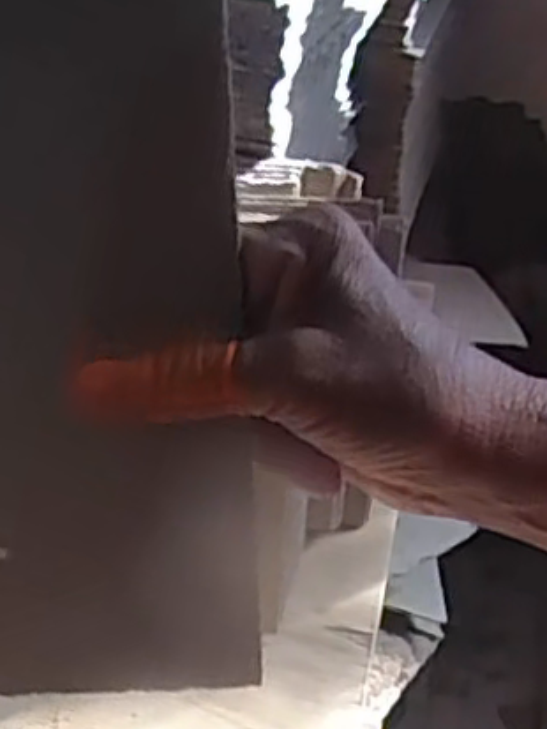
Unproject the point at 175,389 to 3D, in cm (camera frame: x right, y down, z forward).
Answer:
(-2.9, 0.8, 29.6)

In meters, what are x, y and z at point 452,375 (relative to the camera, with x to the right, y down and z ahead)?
(0.048, 0.004, 0.285)

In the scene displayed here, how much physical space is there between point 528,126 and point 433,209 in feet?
0.344

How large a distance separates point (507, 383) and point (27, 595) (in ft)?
0.536

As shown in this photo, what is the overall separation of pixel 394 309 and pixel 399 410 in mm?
29

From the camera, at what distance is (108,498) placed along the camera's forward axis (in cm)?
31.6

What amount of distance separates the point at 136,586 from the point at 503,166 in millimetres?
701

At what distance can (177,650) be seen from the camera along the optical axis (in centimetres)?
33.1

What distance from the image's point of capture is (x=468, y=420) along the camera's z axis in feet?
0.922

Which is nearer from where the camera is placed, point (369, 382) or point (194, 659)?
point (369, 382)

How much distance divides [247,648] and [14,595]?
79 millimetres

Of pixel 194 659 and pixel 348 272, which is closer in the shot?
pixel 348 272

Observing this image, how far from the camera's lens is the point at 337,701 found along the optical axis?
1.612ft

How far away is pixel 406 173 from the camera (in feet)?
2.338

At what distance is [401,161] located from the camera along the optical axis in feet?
2.310

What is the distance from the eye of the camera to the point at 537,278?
0.990 m

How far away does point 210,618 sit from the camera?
0.327 meters

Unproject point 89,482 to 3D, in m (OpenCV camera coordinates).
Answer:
(-0.058, 0.037, 0.314)

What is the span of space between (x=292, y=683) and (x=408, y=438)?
0.264 meters

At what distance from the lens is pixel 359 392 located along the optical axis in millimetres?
280
